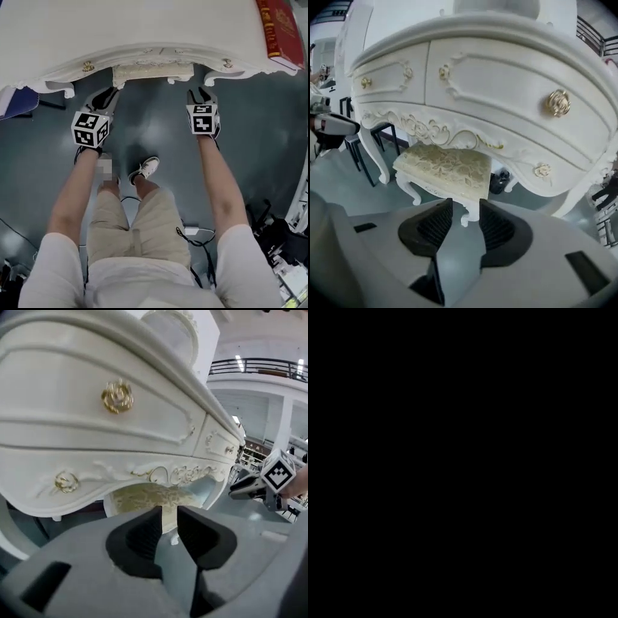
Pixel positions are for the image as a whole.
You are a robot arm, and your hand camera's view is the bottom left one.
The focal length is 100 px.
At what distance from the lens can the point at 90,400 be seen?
7.5 centimetres

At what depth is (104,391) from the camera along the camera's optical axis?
0.255 feet

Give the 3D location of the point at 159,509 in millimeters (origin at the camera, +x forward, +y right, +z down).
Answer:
(103, 5, 51)

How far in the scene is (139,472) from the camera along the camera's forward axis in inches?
6.16

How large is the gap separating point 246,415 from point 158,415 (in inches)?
201.75

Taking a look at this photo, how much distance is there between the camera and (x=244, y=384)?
1.314 metres

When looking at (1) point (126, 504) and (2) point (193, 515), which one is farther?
(1) point (126, 504)

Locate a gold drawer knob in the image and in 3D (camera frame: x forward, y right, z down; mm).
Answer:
(118, 396), at (88, -40, -70)

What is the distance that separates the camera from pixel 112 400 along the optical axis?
0.285ft

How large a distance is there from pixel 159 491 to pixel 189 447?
0.224m

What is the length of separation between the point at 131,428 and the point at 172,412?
72 millimetres

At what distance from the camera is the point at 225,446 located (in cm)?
30.2

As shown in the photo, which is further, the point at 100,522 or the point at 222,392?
the point at 222,392

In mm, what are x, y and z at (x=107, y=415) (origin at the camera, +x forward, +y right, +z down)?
(92, -50, -50)

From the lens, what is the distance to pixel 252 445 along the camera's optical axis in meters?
4.192

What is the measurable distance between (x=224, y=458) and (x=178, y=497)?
24.9 centimetres

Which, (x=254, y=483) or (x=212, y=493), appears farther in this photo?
(x=212, y=493)

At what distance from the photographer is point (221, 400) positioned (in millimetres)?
2726
